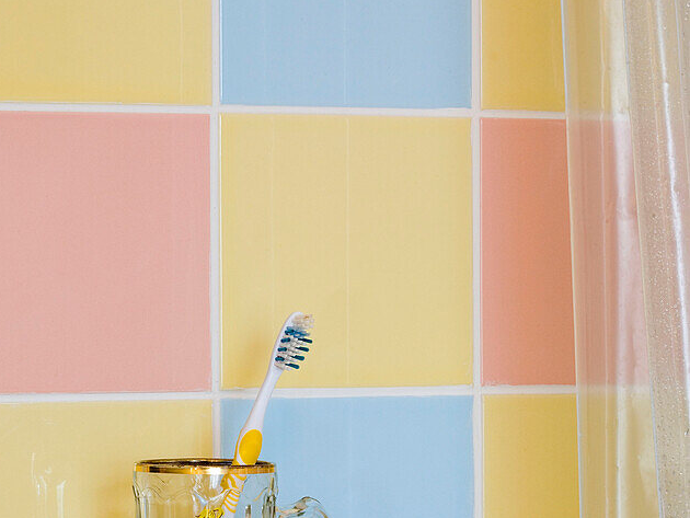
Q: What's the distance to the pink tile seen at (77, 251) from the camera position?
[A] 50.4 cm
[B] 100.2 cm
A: B
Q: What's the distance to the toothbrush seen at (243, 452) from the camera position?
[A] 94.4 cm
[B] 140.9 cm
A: A
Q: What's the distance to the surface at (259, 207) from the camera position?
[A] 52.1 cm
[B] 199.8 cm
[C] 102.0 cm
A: C
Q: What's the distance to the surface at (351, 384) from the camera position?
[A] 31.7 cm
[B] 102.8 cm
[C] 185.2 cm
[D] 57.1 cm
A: B
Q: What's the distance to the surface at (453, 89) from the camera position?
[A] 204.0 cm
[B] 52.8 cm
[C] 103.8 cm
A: C
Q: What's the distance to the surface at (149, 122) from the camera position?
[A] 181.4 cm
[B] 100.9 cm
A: B
